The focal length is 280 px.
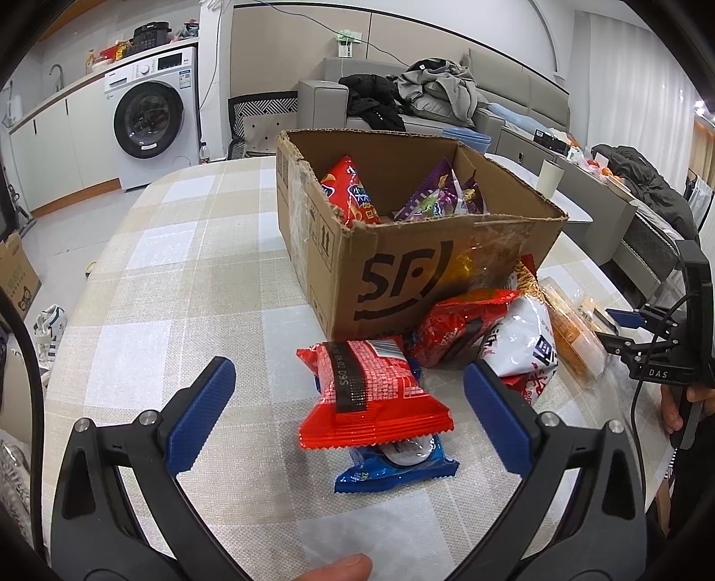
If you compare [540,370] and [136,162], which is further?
[136,162]

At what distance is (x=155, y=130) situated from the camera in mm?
1607

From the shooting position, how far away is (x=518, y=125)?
242.5cm

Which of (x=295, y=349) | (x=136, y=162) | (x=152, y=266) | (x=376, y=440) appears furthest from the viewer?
(x=136, y=162)

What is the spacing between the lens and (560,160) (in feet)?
4.312

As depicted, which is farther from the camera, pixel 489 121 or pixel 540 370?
pixel 489 121

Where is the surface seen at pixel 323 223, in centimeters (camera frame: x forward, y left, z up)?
(17.3, 1.6, 3.7)

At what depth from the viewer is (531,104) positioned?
285.0 cm

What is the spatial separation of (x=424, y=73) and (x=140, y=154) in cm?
269.5

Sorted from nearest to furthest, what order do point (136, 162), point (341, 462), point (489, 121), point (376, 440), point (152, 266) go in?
point (376, 440) < point (341, 462) < point (152, 266) < point (136, 162) < point (489, 121)

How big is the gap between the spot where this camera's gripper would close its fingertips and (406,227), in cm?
7.6

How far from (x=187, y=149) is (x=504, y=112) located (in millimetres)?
3367

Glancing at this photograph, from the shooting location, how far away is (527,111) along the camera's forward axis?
2900mm

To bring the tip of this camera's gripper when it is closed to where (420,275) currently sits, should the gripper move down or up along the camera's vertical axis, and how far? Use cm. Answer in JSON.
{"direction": "up", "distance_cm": 3.9}

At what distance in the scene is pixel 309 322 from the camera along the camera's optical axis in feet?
0.867

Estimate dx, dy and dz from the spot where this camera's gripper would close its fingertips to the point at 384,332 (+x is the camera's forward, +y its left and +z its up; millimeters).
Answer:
(94, -29, -7)

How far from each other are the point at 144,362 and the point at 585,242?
5.826ft

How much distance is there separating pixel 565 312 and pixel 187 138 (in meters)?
2.407

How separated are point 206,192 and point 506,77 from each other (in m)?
4.168

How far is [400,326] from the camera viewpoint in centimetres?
22.7

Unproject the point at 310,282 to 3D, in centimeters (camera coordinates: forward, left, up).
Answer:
(24.0, 3.4, -0.1)

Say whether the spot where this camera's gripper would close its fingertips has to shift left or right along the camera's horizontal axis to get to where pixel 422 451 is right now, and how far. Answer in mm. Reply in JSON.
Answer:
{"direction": "right", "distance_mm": 46}

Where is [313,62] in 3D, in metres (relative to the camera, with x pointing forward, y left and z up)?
(2.251, 0.391, 2.343)

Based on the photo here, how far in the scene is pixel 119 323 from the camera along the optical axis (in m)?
0.226

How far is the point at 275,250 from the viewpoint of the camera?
34.1cm

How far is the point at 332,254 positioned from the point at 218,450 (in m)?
0.168

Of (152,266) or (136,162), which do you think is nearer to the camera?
(152,266)
